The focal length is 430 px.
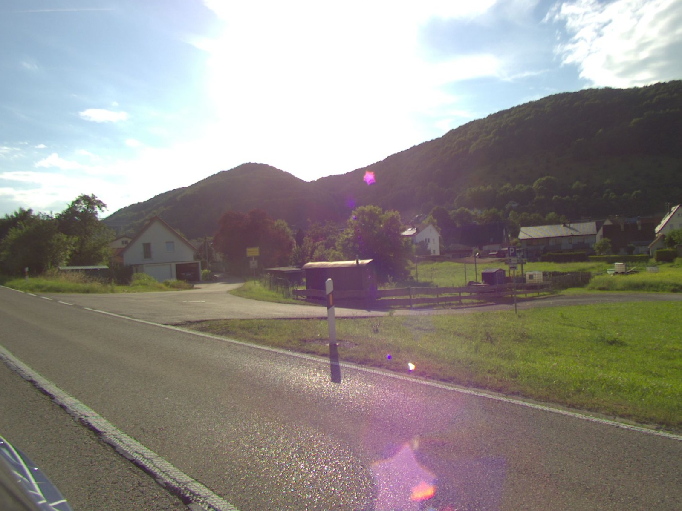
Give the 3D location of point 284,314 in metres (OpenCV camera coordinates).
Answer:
(-1.81, 1.84, 13.80)

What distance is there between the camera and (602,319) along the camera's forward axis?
1429 centimetres

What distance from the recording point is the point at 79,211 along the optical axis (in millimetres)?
41878

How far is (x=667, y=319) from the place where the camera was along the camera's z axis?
13.9m

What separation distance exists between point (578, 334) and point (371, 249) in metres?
35.5

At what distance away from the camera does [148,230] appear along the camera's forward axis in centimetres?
5652

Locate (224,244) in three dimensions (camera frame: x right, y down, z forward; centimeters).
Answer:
(-1643, -151, 6117)

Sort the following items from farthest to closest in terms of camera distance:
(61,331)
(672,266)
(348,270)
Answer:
1. (672,266)
2. (348,270)
3. (61,331)

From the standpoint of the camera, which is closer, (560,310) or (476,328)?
(476,328)

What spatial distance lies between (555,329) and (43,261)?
119 ft

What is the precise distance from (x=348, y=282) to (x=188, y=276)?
112 ft

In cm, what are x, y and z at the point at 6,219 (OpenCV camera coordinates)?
(-4707, -490, 6230)

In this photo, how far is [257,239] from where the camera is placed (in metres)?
60.0

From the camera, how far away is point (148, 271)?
47018 mm

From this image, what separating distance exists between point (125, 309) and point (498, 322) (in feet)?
37.6

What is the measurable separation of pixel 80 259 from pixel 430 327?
40.4 metres

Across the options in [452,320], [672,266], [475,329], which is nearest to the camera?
[475,329]

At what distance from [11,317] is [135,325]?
15.5ft

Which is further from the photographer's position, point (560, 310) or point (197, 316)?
point (560, 310)

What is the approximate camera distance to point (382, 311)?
54.0ft

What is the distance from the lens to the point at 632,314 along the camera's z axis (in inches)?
633

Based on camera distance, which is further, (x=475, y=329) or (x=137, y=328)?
(x=475, y=329)

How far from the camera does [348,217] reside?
5114cm
